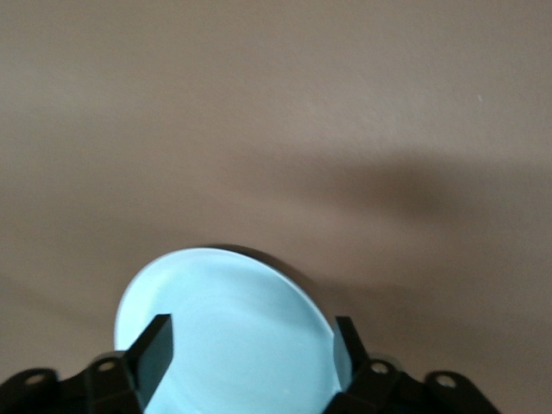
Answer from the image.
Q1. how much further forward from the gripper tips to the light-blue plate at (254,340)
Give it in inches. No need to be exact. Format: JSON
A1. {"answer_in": 3}

